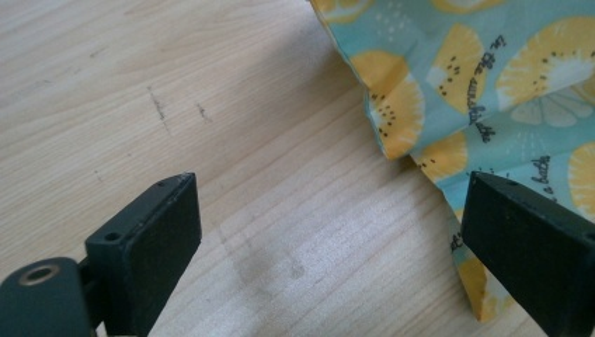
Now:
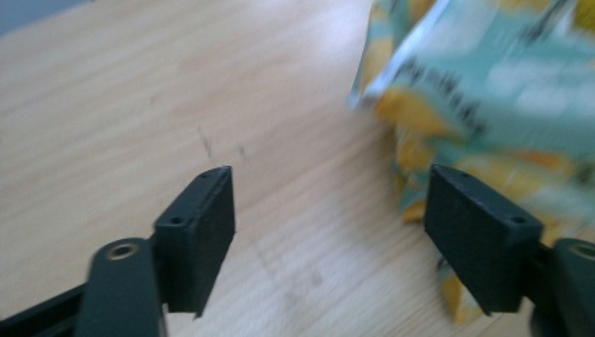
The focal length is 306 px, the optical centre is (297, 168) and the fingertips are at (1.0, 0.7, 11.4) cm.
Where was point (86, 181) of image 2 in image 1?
[7, 157]
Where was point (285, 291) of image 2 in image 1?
[257, 286]
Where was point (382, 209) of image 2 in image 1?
[380, 176]
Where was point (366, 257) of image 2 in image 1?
[361, 239]
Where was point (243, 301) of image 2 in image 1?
[203, 300]
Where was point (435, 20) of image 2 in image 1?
out of view
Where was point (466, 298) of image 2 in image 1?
[496, 287]
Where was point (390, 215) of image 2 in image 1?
[392, 183]
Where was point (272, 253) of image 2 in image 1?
[240, 238]
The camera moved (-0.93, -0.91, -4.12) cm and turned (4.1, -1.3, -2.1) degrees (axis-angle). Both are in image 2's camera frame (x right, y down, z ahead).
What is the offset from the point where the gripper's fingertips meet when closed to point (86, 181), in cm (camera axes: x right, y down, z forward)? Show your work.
Same point in image 1: (7, 157)
Lens distortion: small
Corrected for the turn = (7, 157) rotated by (-4.1, 1.3, 2.1) degrees = (20, 169)
Disparity in x = 20 - 86 = -66 px
Pixels from centre = 20 - 297 = -277 px
Depth = (focal length × move right - pixels from centre × move ahead) / disparity = (306 × (-0.93) - (-277) × (-4.12)) / (-66) = (-284.58 - 1141.24) / (-66) = -1425.82 / (-66) = 21.6 cm
Right of the camera ≈ -15.1 cm
Down from the camera ≈ 0.9 cm
Offset = (right, down, depth) - fingertips = (-15.1, 0.9, 21.6) - (1.0, 0.7, 11.4) = (-16.1, 0.2, 10.2) cm
Would the fingertips close on that exact spot? no
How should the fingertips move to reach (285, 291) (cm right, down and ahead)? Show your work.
Same point in image 1: (257, 286)
Lens distortion: small
Corrected for the turn = (257, 286) rotated by (-4.1, 1.3, 2.1) degrees = (258, 310)
Disparity in x = 258 - 285 = -27 px
Pixels from centre = 258 - 297 = -39 px
Depth = (focal length × move right - pixels from centre × move ahead) / disparity = (306 × (-0.93) - (-39) × (-4.12)) / (-27) = (-284.58 - 160.68) / (-27) = -445.26 / (-27) = 16.5 cm
Right of the camera = (x - centre x) × depth / focal length = (285 - 297) × 16.5 / 306 = -0.6 cm
Down from the camera = (y - centre y) × depth / focal length = (291 - 168) × 16.5 / 306 = 6.6 cm
Offset = (right, down, depth) - fingertips = (-0.6, 6.6, 16.5) - (1.0, 0.7, 11.4) = (-1.6, 5.9, 5.1) cm
Would the fingertips close on that exact spot? no
